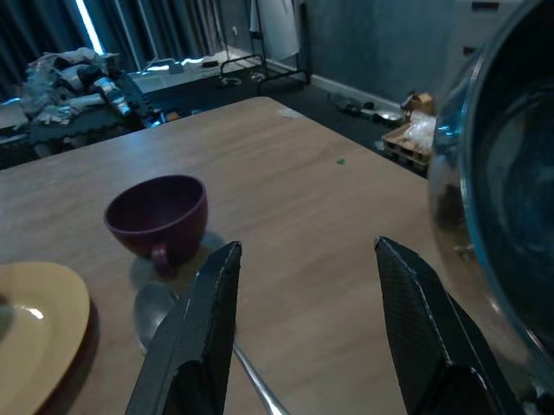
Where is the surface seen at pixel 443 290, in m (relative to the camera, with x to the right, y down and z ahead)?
(0.036, 0.019, 0.079)

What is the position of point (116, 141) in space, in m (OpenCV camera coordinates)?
(-0.309, -0.124, 0.659)

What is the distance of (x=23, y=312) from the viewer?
30.4cm

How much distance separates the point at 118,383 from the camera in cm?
24.8

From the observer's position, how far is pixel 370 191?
1.349ft

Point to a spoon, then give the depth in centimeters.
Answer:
[151,306], 28.1 centimeters

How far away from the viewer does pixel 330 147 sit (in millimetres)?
522

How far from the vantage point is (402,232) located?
1.127 feet

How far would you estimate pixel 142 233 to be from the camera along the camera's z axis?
0.290 metres

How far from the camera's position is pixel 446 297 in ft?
0.254

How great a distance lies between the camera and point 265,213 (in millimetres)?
399

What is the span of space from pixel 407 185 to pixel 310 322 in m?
0.224

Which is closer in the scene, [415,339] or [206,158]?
[415,339]

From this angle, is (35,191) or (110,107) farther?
(110,107)

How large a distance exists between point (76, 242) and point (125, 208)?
0.106 m

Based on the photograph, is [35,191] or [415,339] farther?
[35,191]

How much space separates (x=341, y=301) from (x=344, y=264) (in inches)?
1.65

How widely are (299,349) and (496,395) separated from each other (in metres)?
0.204
